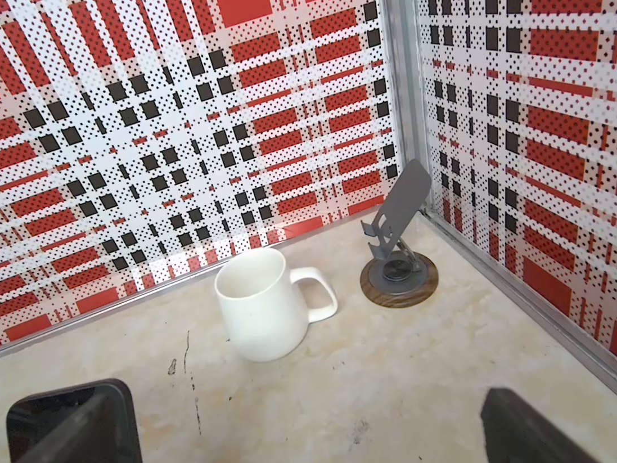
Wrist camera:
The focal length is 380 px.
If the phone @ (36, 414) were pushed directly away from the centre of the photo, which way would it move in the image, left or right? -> left
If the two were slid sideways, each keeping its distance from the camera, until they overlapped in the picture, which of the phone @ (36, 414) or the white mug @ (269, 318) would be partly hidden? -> the white mug
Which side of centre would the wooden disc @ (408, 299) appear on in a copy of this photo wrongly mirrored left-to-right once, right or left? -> left
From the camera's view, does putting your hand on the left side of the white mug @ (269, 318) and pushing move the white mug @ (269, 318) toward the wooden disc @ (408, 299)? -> yes
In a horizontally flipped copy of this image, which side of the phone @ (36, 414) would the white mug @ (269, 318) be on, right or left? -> left
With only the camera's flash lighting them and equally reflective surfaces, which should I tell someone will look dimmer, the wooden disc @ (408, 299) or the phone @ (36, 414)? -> the wooden disc
